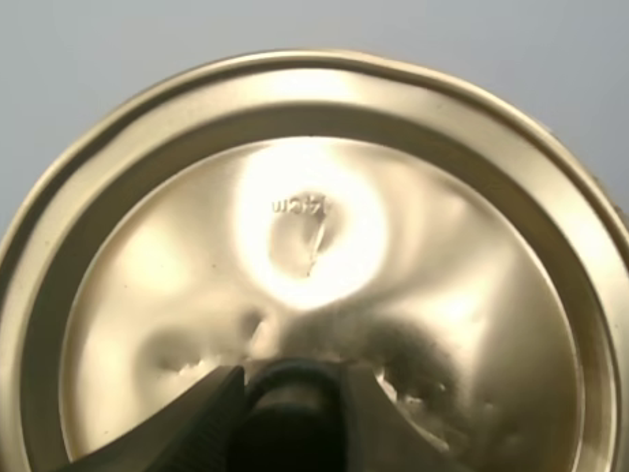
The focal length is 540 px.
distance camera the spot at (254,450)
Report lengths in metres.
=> 0.111
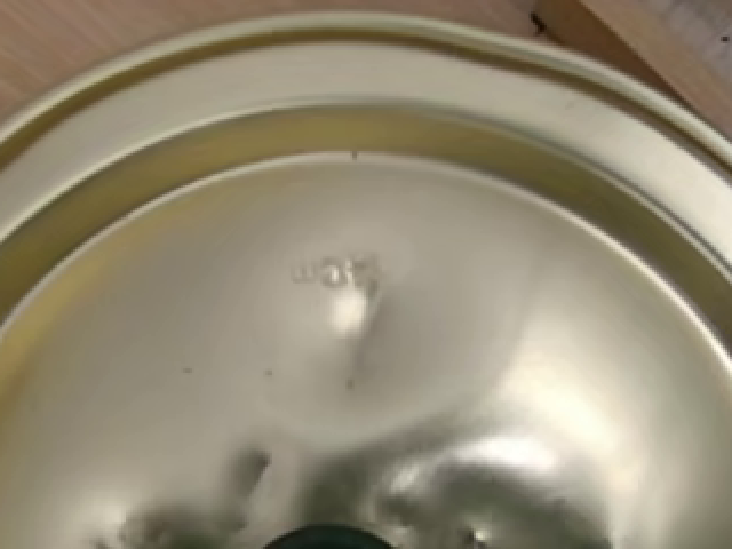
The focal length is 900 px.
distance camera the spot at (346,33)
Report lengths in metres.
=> 0.129
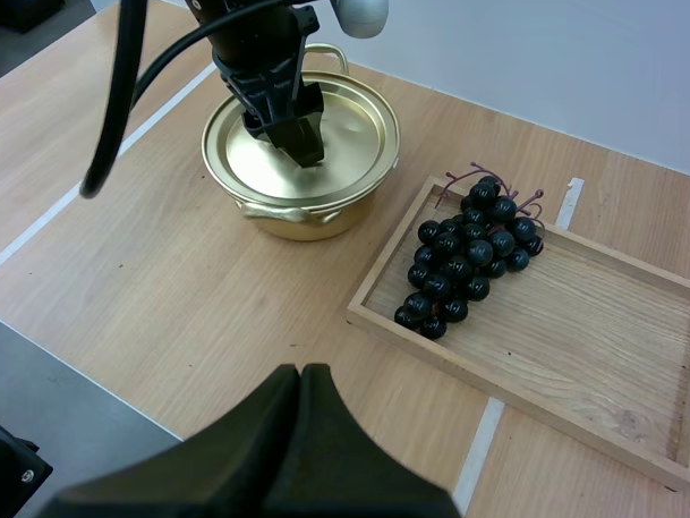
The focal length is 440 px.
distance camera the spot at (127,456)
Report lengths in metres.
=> 0.963
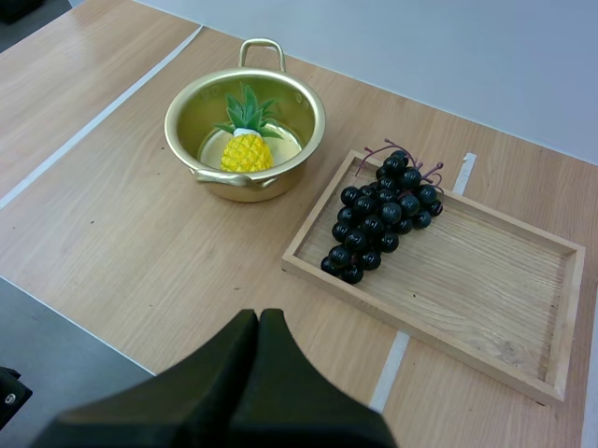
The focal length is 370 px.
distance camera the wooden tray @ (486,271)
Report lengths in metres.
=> 0.364
